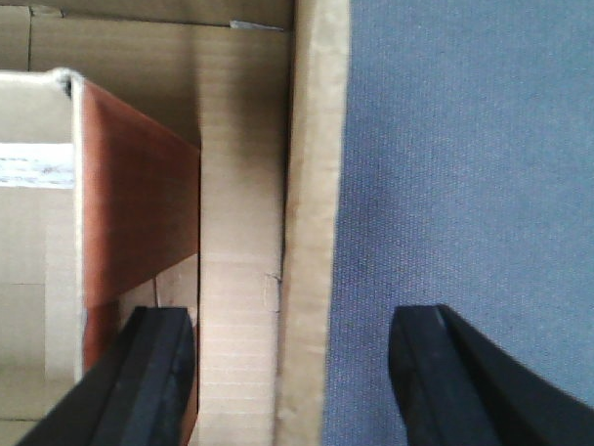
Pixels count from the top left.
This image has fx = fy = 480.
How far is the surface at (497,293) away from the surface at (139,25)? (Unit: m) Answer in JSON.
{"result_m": 0.243}
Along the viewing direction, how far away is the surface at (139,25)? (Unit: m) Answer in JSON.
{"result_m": 0.259}
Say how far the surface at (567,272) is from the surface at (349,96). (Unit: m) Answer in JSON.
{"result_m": 0.155}
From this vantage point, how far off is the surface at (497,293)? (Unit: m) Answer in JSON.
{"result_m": 0.271}
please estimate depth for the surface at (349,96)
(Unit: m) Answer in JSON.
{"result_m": 0.264}
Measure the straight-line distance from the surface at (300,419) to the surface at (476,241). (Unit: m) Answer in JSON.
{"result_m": 0.216}
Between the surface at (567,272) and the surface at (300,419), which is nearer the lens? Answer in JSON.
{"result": "surface at (300,419)"}
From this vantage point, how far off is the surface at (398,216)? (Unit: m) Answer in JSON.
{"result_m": 0.262}
